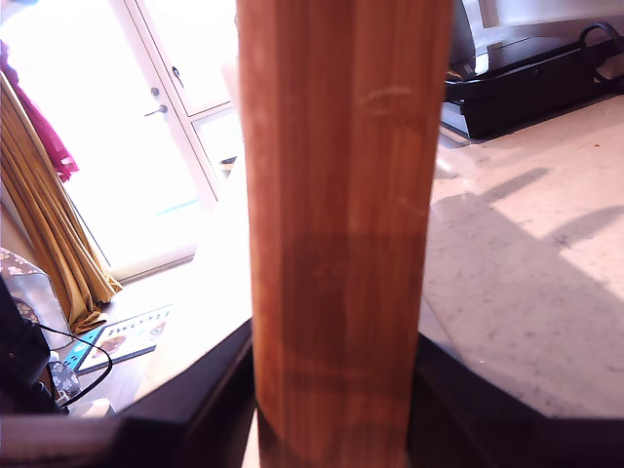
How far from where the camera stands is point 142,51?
245.8cm

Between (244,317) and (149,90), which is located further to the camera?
(149,90)

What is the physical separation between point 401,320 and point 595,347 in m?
0.209

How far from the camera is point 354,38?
0.076m

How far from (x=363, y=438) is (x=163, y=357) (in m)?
0.324

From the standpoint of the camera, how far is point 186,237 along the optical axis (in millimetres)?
2961

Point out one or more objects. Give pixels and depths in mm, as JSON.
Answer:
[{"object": "board", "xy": [336, 244], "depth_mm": 90}]

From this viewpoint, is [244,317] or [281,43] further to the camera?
[244,317]

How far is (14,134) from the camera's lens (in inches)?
91.34

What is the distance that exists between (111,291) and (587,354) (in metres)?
2.898

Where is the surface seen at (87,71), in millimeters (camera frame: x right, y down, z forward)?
(-1269, -897, 2458)

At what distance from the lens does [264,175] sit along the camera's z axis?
84 millimetres

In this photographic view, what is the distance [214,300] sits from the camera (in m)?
0.456

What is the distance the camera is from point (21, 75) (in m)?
2.412

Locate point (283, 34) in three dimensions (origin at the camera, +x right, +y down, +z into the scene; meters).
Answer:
(-0.006, -0.034, 0.076)

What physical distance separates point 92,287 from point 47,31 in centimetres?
143.1

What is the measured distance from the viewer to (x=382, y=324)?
0.098 metres

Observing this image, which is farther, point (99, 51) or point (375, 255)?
point (99, 51)
